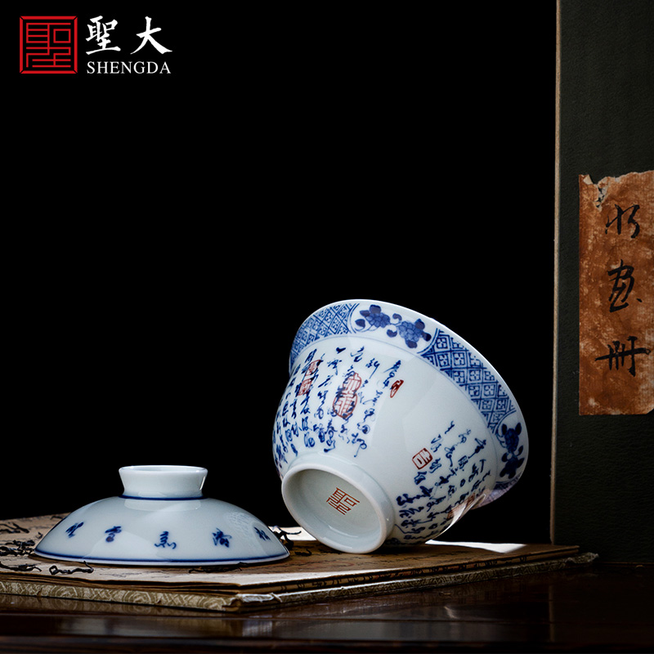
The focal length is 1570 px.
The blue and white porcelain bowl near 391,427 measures 3.7 inches across.
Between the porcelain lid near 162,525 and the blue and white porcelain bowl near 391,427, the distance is 3.7 inches.
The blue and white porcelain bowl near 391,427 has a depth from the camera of 22.9 inches.
